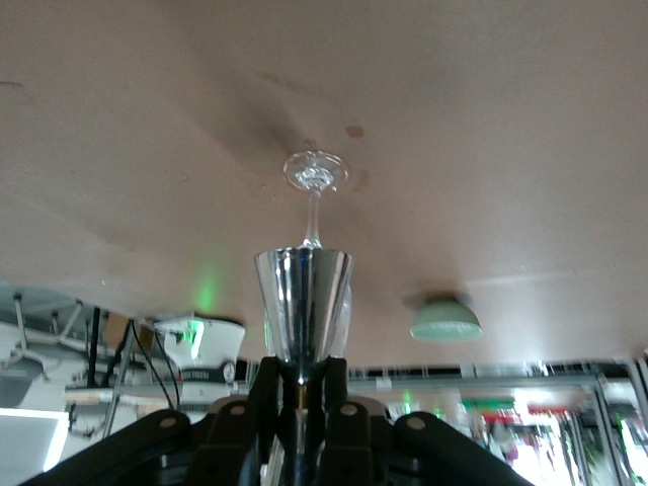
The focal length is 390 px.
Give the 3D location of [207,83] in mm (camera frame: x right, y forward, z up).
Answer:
(-97, 314, 132)

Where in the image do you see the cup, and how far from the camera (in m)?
(303, 301), 0.142 m

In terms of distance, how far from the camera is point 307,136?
365 millimetres

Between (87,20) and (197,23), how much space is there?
76mm

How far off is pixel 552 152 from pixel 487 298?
1.399 ft

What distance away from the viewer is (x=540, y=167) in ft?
1.29

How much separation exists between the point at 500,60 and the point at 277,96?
173mm

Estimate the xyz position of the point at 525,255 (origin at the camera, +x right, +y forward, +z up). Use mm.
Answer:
(293, 576, -12)

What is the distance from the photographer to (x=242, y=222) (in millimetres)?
512

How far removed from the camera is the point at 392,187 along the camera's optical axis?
434mm

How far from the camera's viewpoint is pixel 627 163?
0.38 m

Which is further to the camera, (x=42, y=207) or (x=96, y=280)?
(x=96, y=280)

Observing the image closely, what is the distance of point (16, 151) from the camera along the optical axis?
1.297 ft

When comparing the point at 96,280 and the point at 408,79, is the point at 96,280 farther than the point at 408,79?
Yes

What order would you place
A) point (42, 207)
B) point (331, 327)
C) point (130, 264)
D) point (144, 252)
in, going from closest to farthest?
point (331, 327)
point (42, 207)
point (144, 252)
point (130, 264)

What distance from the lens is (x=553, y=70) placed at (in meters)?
0.29

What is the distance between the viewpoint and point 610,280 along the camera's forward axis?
2.130ft
